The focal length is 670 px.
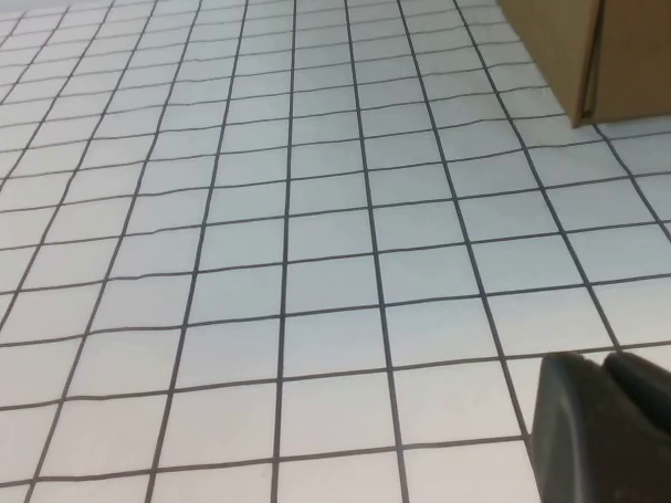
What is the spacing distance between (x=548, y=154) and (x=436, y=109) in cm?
7.3

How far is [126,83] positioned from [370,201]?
0.219m

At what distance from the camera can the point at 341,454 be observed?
21.4cm

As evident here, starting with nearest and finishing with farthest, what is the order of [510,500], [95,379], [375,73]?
1. [510,500]
2. [95,379]
3. [375,73]

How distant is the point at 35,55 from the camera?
19.67 inches

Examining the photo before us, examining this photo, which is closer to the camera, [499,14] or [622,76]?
[622,76]

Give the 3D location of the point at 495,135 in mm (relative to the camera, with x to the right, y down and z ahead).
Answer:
(84, -61, 353)

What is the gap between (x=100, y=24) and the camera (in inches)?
21.09

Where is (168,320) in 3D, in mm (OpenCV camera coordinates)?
(-67, 28, 269)

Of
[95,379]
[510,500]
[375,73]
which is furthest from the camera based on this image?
[375,73]

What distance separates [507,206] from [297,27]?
0.259m

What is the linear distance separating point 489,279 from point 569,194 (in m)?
0.070

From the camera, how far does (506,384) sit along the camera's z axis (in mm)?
230

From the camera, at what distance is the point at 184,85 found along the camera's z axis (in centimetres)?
43.5

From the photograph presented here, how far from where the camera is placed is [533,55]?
16.23 inches

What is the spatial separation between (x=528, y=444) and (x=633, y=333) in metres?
0.064

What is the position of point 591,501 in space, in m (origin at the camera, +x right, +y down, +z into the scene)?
(0.027, 0.027, 0.072)

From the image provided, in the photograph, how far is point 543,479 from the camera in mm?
111

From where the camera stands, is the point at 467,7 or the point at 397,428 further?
the point at 467,7

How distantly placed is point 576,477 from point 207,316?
0.670ft

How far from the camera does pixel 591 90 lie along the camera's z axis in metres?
0.337

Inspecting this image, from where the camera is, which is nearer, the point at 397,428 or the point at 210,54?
the point at 397,428

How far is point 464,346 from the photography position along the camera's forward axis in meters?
0.244
